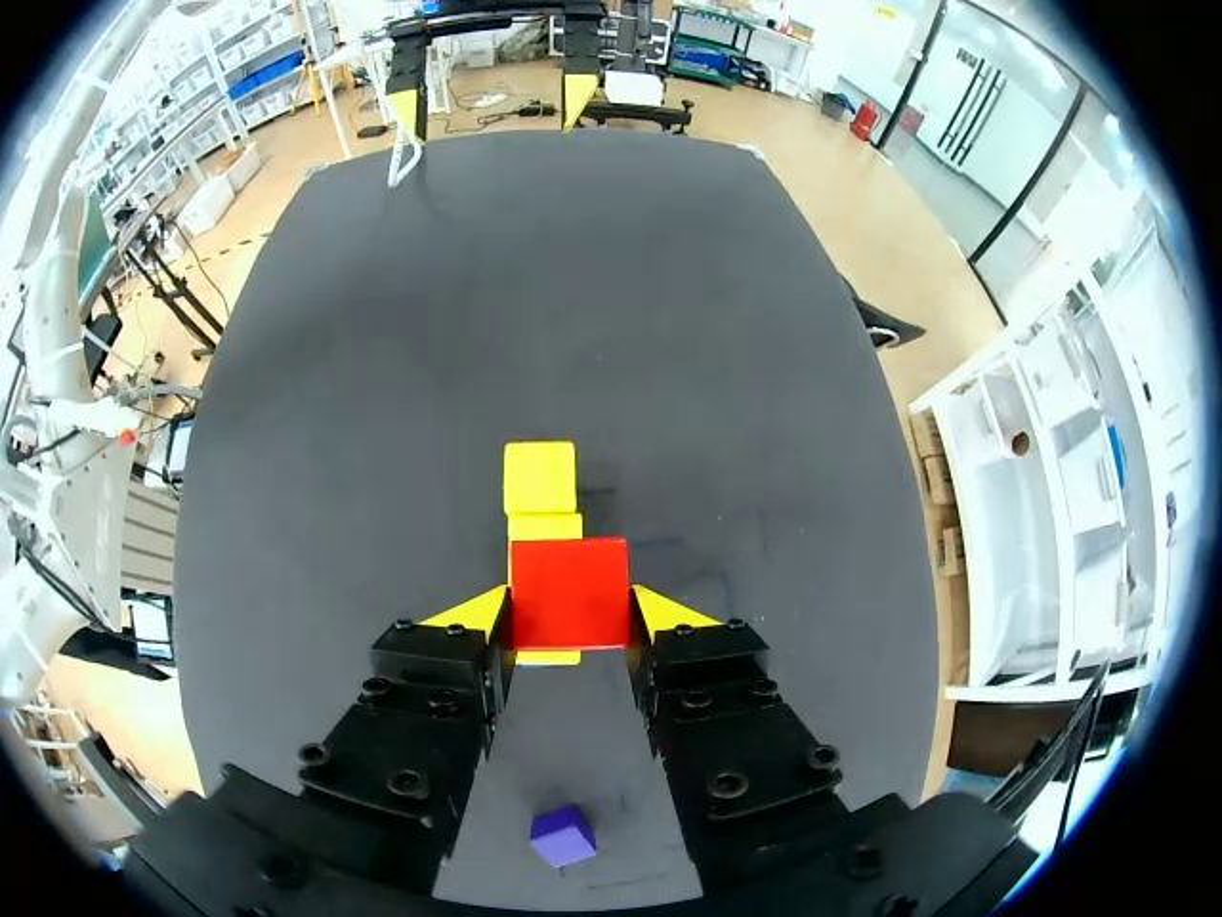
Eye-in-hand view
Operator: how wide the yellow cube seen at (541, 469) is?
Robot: 30 millimeters
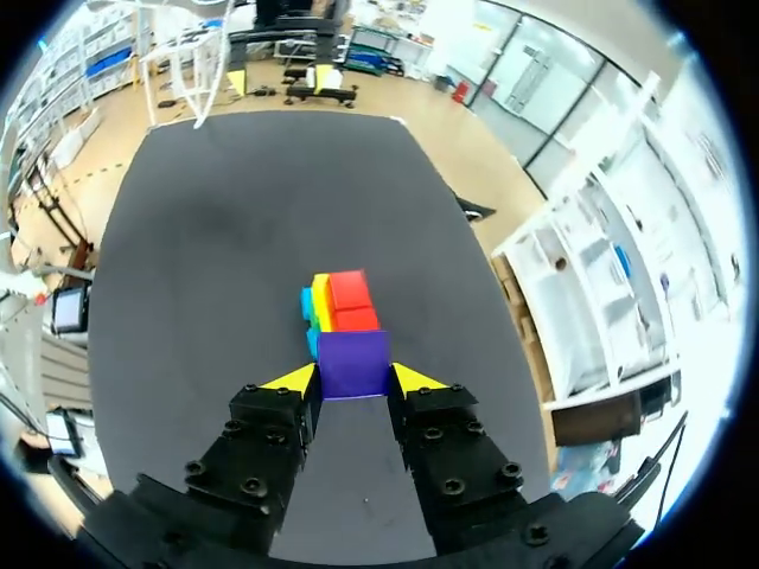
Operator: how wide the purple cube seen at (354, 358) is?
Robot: 33 millimeters
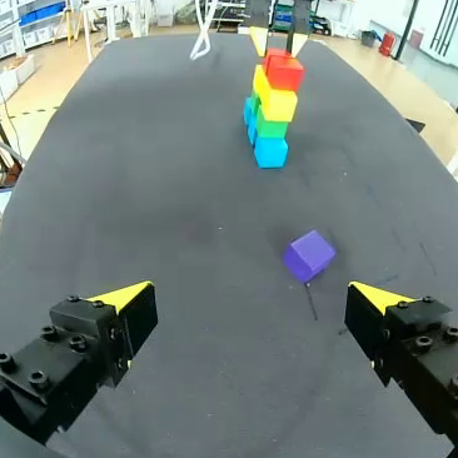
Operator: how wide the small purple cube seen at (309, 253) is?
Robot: 40 millimeters
